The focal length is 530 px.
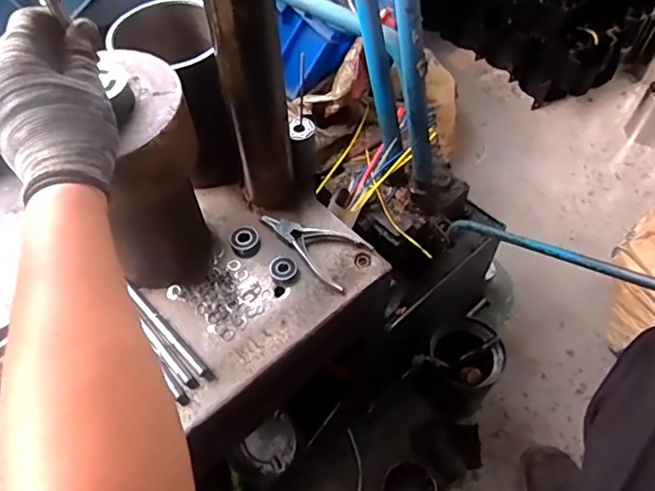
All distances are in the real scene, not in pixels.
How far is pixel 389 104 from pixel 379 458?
1.912ft

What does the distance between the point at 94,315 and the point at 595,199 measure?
1.190 meters

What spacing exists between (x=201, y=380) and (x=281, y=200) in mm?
242

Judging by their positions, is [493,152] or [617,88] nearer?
[493,152]

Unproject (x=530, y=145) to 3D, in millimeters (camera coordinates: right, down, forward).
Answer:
(487, -239, 1281)

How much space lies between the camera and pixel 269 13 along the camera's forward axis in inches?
18.56

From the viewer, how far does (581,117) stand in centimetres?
133.2

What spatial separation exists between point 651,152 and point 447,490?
37.05 inches

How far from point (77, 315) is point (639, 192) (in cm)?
127.1

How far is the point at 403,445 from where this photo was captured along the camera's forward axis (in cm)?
90.8

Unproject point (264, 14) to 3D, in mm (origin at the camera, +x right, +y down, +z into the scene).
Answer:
(-56, -205, 469)

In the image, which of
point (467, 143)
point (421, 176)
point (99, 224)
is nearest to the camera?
point (99, 224)

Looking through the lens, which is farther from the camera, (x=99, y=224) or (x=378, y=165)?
(x=378, y=165)

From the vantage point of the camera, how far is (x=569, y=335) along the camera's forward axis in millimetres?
1018

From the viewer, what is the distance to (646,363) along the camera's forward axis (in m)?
0.515

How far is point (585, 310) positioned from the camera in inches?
40.37

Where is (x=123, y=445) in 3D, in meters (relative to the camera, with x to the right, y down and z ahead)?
(-0.097, 0.095, 0.248)

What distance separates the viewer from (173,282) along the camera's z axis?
1.951 ft

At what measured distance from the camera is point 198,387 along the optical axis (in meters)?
0.531

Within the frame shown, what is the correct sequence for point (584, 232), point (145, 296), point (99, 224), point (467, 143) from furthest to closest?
1. point (467, 143)
2. point (584, 232)
3. point (145, 296)
4. point (99, 224)

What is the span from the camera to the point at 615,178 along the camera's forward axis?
1.240 meters

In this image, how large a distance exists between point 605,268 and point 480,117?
935mm
